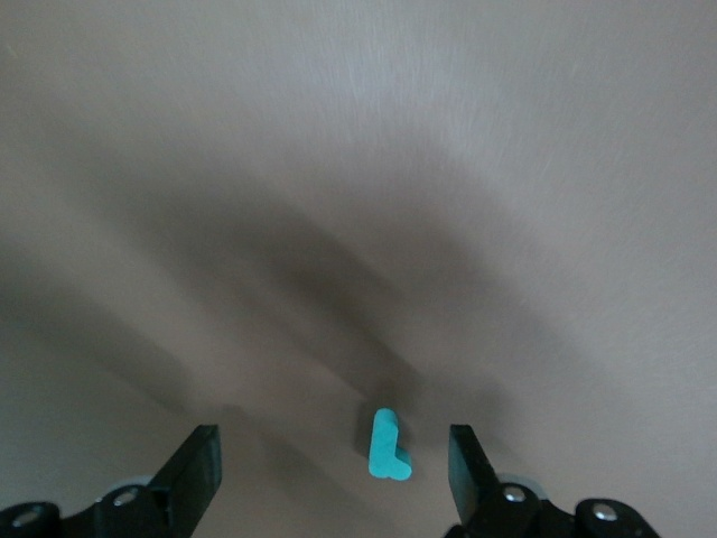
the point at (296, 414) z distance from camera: 6.7 inches
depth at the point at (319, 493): 7.1 inches
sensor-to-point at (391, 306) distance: 6.2 inches
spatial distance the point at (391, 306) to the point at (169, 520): 3.6 inches
